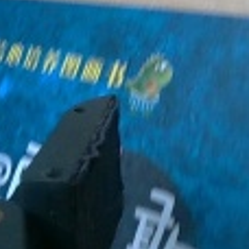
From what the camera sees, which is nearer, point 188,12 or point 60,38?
point 188,12

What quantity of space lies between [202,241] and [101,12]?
77 mm

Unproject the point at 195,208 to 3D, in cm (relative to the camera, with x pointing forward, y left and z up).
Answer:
(11.5, -1.7, -2.0)

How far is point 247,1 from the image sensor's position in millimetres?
131

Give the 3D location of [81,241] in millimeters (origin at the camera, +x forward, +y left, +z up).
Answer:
(77, 6, -18)

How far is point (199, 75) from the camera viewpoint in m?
0.123

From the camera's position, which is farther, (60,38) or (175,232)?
(60,38)

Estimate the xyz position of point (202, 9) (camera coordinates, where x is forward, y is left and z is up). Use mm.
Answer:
(140, -23, 34)

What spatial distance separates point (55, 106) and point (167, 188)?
45 mm

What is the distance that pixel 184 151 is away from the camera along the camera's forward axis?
120 millimetres

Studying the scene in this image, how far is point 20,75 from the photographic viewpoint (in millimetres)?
163

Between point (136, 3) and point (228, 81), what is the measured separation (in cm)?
5.3

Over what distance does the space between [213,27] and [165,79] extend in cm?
1.9

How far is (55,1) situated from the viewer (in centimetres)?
16.3

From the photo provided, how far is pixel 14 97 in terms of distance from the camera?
16.3 cm

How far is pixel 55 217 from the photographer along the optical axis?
7.5cm

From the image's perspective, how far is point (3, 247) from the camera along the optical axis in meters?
0.067

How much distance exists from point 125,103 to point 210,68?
2.6 cm

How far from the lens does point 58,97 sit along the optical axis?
0.149 meters

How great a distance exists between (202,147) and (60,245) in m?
0.052
